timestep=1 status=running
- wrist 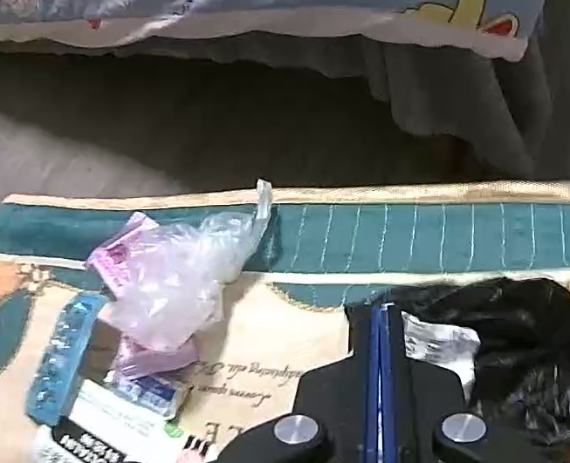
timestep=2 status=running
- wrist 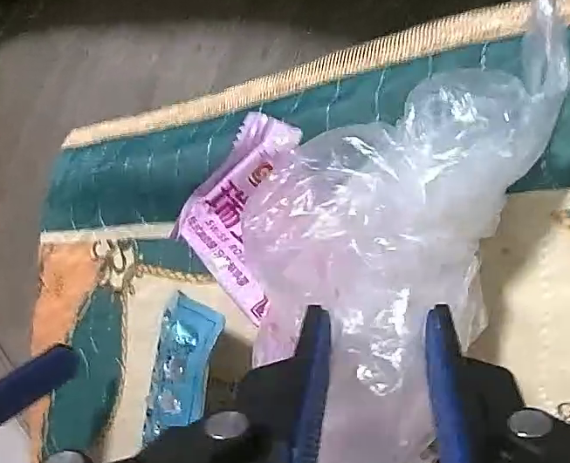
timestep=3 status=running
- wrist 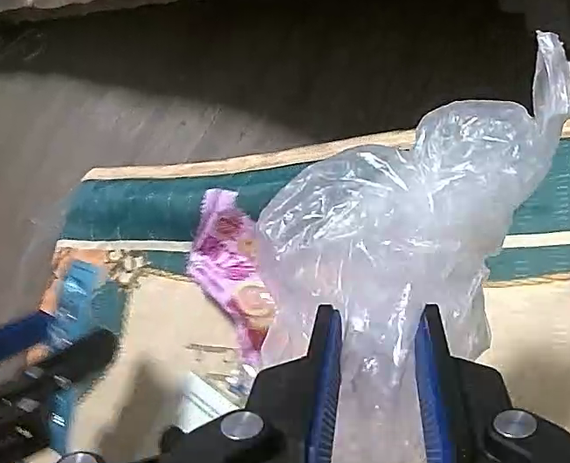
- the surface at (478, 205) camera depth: 0.13 metres.
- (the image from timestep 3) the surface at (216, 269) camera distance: 0.31 metres.
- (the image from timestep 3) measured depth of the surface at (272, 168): 0.34 metres.
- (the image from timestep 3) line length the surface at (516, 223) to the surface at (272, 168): 0.16 metres.
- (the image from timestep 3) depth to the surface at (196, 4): 0.95 metres.
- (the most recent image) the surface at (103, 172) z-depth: 0.44 metres.
